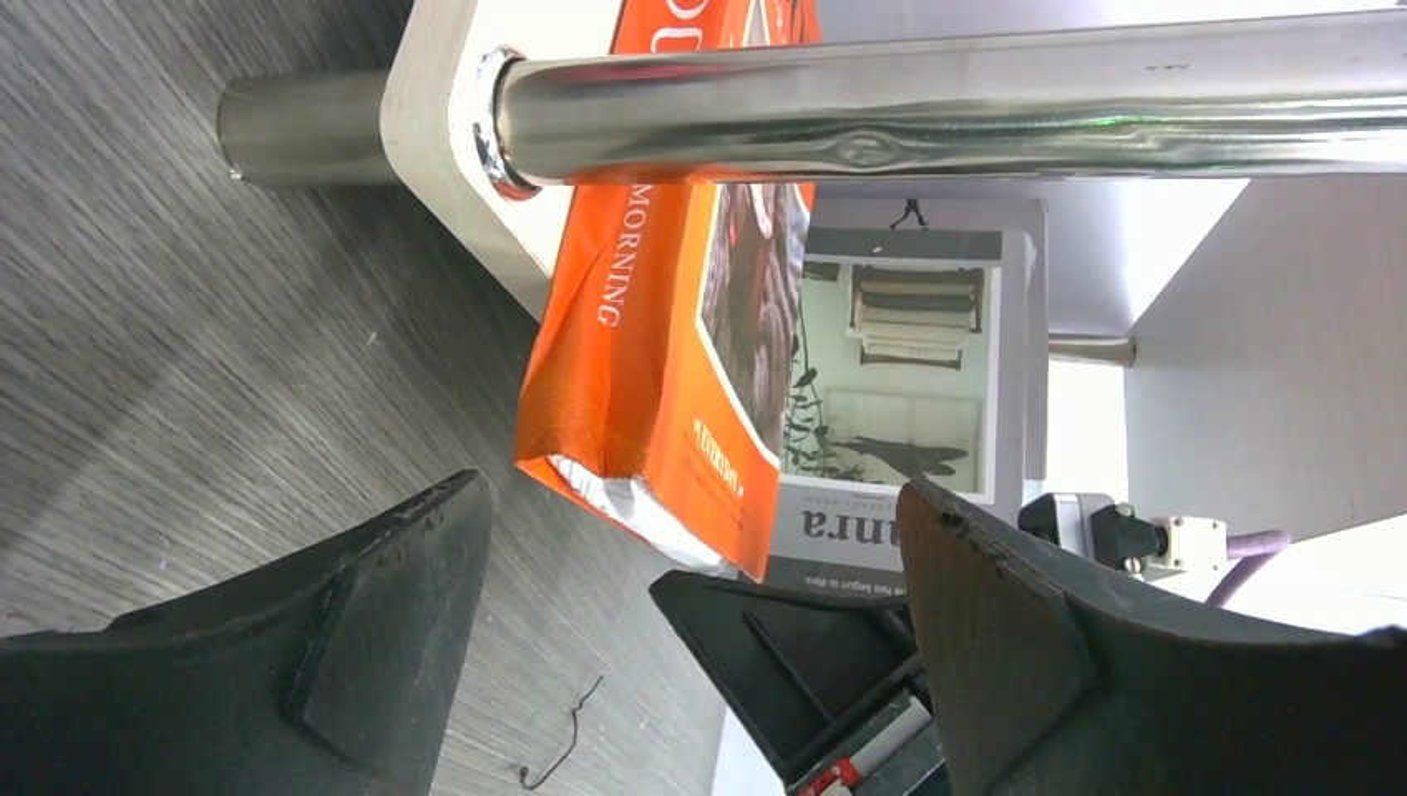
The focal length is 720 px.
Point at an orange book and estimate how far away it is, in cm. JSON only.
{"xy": [652, 405], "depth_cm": 16.3}
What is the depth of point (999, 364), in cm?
39.3
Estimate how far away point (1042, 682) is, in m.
0.084
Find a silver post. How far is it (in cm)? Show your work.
Position in the image: (301, 120)
Edges: (303, 75), (309, 185)
Size in pixels = sqrt((309 - 303)**2 + (185 - 75)**2) = 110 px
Real size ~ 2.3 cm
Distance = focal length * real size / size in pixels = 720 * 2.3 / 110 = 15.1 cm
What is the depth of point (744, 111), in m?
0.129
